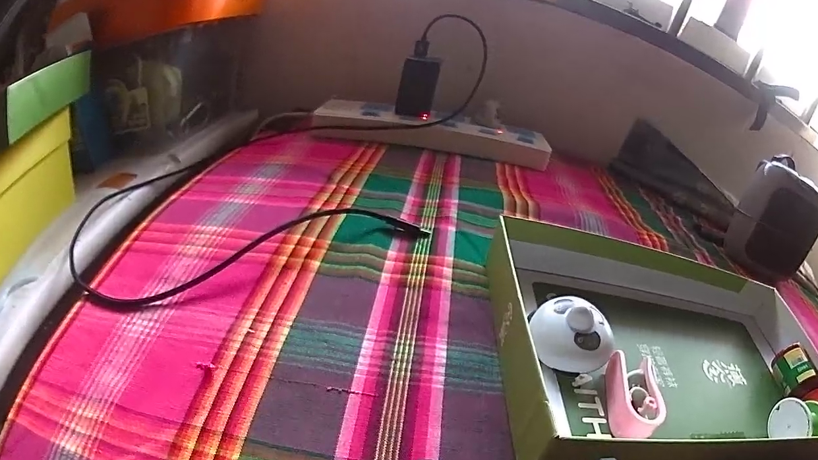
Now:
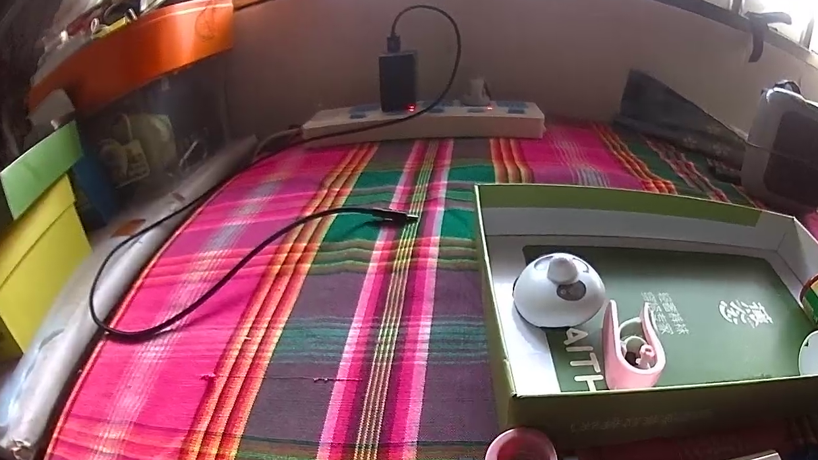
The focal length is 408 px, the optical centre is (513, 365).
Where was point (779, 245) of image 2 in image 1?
[756, 312]
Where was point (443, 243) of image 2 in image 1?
[456, 265]
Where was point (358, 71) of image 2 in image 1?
[376, 67]
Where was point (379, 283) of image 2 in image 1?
[392, 296]
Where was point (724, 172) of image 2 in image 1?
[708, 231]
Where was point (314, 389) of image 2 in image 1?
[326, 398]
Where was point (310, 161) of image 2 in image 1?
[316, 151]
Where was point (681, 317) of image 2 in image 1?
[671, 372]
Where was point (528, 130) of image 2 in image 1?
[533, 161]
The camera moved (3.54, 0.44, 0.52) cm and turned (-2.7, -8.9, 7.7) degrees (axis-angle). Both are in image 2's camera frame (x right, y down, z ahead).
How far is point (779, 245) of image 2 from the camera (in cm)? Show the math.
Match in image 1: (756, 312)
Lens distortion: too large to triangulate
Estimated depth ≈ 26.4 cm
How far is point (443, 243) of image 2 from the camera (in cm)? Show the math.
Match in image 1: (456, 265)
Lens distortion: small
Without the rotation = (456, 265) rotated by (2.7, 8.9, -7.7) degrees = (505, 250)
Disparity in x = 505 − 443 = 62 px
Pixels from centre = 505 − 513 = -8 px
Depth = (focal length × move right − pixels from centre × move ahead) ÷ disparity = (408 × 3.54 − (-8) × 0.52) ÷ 62 = (1444.32 − (-4.16)) ÷ 62 = 1448.48 ÷ 62 = 23.4 cm
